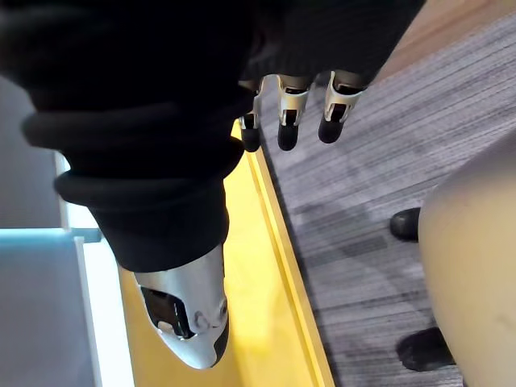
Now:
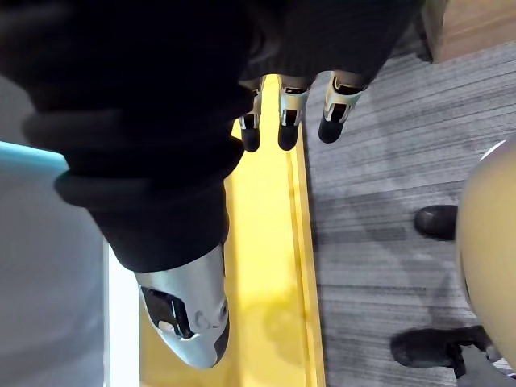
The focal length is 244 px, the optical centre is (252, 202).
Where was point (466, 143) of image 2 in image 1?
[416, 149]
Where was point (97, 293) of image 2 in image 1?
[87, 369]
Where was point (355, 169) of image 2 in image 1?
[325, 189]
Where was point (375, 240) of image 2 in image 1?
[359, 253]
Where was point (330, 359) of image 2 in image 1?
[345, 386]
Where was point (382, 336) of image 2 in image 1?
[389, 350]
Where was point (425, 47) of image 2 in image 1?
hidden
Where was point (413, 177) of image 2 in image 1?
[378, 187]
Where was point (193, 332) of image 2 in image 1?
on the gripper
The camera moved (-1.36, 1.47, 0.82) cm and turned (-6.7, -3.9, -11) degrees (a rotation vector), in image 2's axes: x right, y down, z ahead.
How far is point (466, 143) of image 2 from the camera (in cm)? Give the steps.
Match in image 1: (416, 149)
Lens distortion: small
With the camera's turn undone = (416, 149) rotated by (6.7, 3.9, 11) degrees = (457, 152)
Disparity in x = 457 - 466 = -9 px, too small to triangulate
Estimated depth ≈ 49.3 cm
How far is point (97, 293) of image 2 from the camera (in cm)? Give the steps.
Match in image 1: (87, 369)
Lens distortion: small
With the camera's turn undone = (87, 369) rotated by (6.7, 3.9, 11) degrees = (96, 296)
Disparity in y = 296 - 293 = 3 px, too small to triangulate
Estimated depth ≈ 84.4 cm
